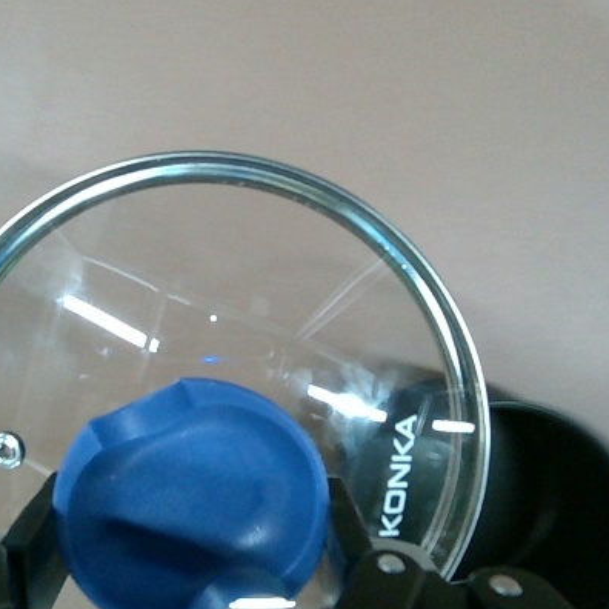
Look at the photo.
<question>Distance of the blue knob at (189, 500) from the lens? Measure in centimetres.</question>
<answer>12.6 cm</answer>
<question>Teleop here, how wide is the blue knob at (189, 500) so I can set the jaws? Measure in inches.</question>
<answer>2.2 in</answer>
